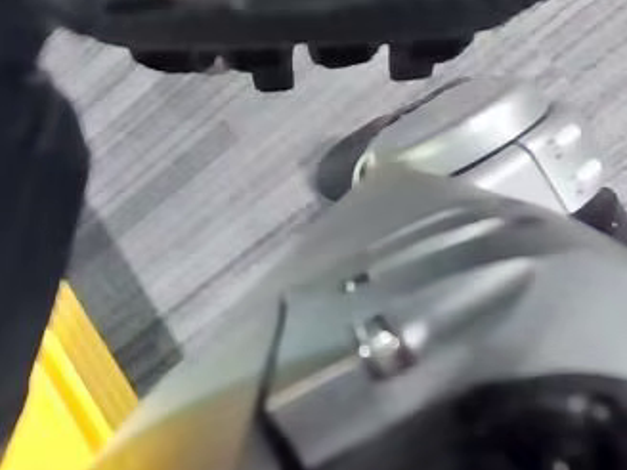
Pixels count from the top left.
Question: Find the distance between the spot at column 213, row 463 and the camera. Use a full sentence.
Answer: In this image, the depth of the spot at column 213, row 463 is roughly 6.9 cm.

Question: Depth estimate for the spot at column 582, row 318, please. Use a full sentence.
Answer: The spot at column 582, row 318 appears at a camera distance of 11.7 cm.

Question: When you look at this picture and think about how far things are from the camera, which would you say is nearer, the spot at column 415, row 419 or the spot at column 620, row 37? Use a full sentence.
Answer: Between the spot at column 415, row 419 and the spot at column 620, row 37, the lens is nearest to the spot at column 415, row 419.

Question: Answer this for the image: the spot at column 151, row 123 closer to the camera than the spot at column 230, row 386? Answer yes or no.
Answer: no

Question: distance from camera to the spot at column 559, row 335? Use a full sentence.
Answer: Relative to the camera, the spot at column 559, row 335 sits at a depth of 10.8 cm.

